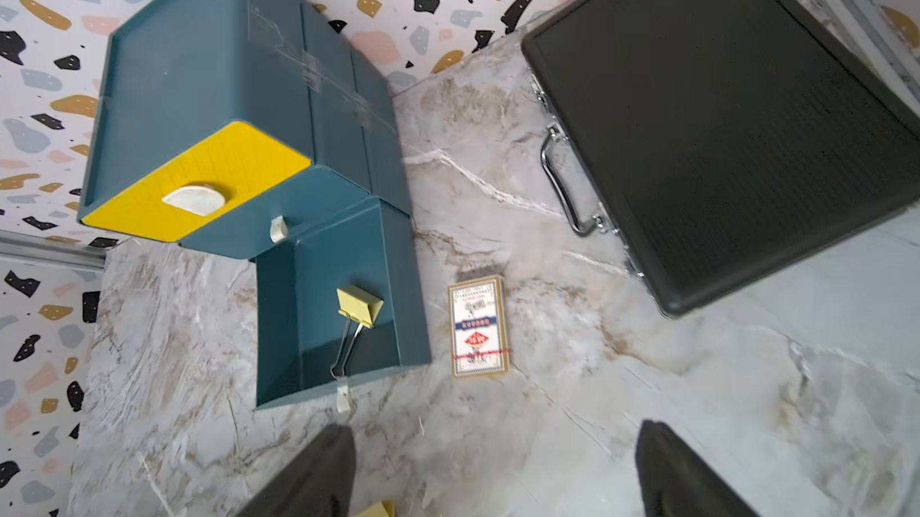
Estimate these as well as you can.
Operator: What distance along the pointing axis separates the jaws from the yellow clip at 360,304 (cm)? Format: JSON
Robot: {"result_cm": 28.8}
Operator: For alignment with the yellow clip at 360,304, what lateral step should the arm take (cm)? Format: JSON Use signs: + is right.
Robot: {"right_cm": -16.0}
